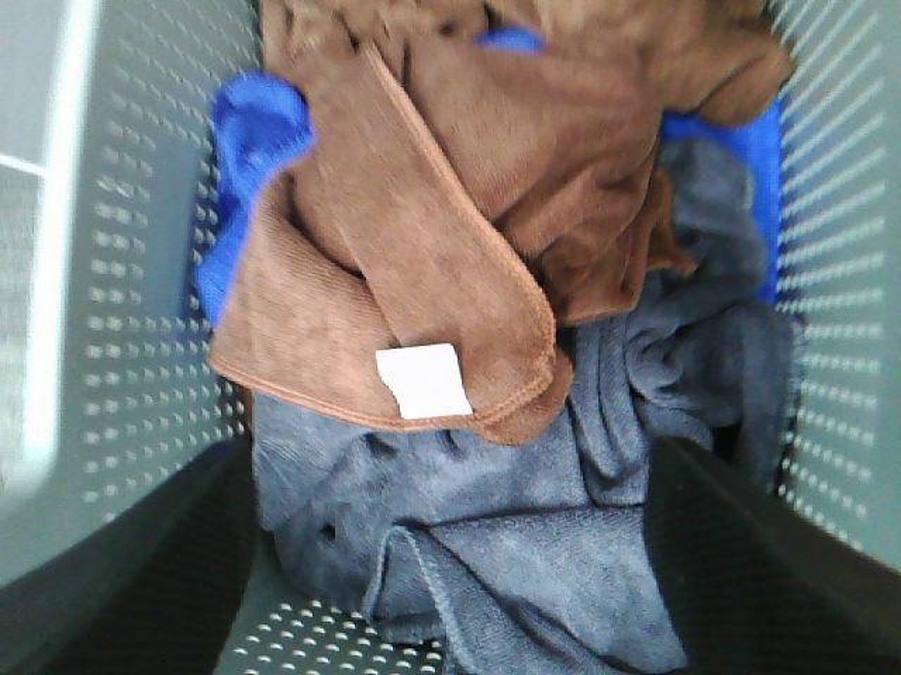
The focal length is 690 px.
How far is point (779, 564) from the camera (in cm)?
8.0
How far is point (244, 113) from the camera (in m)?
0.32
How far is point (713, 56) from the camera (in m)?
0.28
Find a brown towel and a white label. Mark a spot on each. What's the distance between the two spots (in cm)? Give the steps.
Brown towel: at (465, 184), depth ≈ 23.9 cm
White label: at (424, 380), depth ≈ 24.5 cm
Offset across the image ≈ 7.0 cm
Depth offset = 24.5 - 23.9 = 0.6 cm
Distance = √(offset across the image² + depth offset²) = √(7.0² + 0.6²) = 7.0 cm
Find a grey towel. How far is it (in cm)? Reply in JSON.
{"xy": [565, 563], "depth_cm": 25.6}
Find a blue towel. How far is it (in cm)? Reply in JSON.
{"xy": [252, 127], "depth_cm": 31.7}
